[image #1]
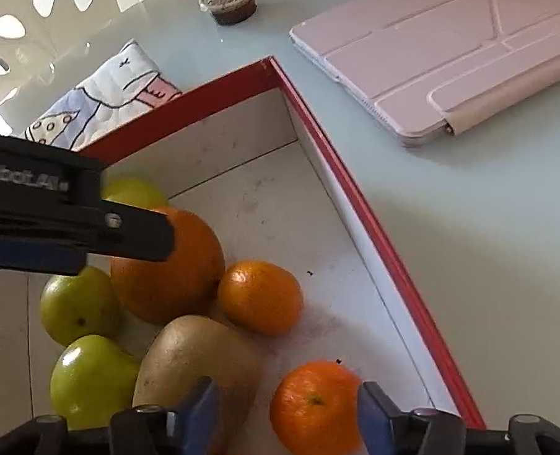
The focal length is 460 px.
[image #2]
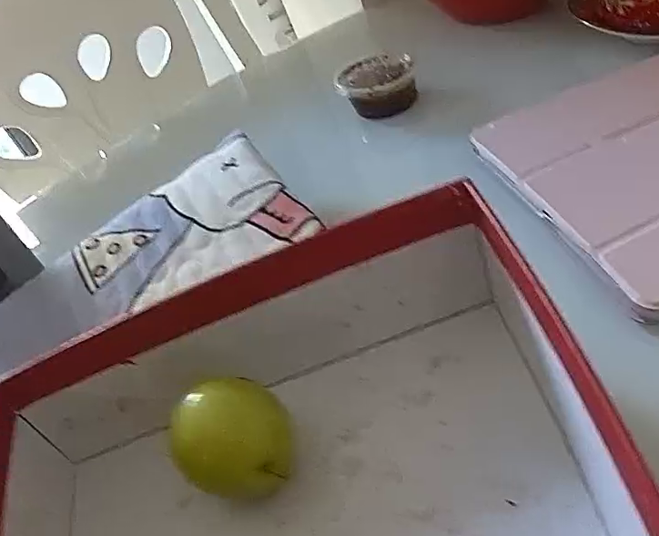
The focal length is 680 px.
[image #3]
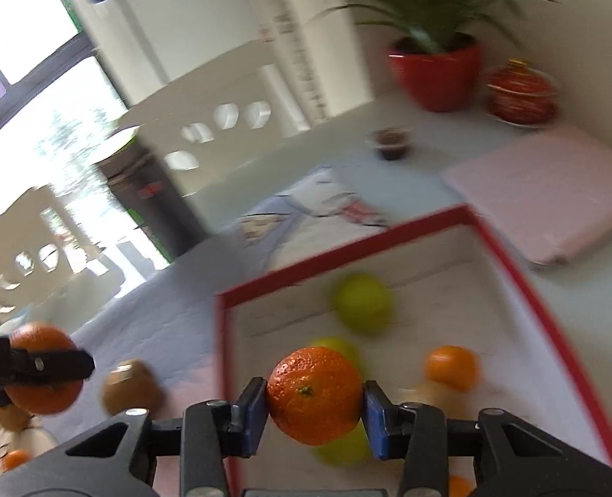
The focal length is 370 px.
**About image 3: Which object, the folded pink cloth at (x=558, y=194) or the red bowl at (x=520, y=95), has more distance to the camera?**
the red bowl

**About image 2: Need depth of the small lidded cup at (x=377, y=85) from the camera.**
46.4 cm

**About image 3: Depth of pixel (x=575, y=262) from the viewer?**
29.4 cm

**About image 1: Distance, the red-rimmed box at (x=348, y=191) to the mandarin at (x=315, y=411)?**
8.7 cm

